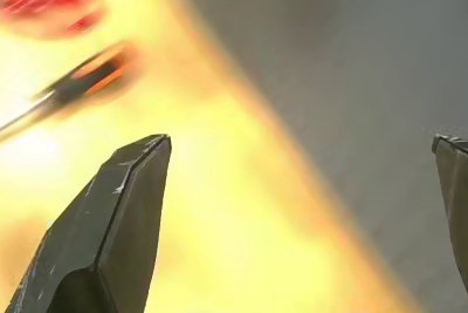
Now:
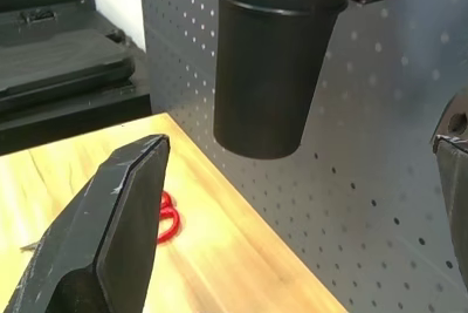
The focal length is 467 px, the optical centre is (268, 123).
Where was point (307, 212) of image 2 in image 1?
[235, 33]
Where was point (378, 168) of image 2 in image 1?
out of view
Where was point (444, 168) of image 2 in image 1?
on the gripper
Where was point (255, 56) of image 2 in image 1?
out of view
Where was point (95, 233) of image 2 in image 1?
on the gripper
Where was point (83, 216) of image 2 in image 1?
on the gripper
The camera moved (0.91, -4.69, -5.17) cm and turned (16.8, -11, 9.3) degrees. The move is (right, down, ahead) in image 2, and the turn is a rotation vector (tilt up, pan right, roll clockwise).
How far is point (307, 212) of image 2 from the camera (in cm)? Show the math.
In image 1: (235, 33)
Lens distortion: small
Corrected for the turn = (235, 33) rotated by (-16.8, 11, -9.3) degrees = (322, 170)
Disparity in y = 170 − 212 = -42 px
Pixels from centre = 170 − 123 = 47 px
Depth = (focal length × move down − pixels from centre × move ahead) ÷ disparity = (467 × (-4.69) − 47 × (-5.17)) ÷ (-42) = (-2190.23 − (-242.99)) ÷ (-42) = -1947.24 ÷ (-42) = 46.4 cm
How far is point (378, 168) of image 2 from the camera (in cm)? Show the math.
In image 1: out of view, so can't triangulate
Depth by eye ≈ 35.4 cm
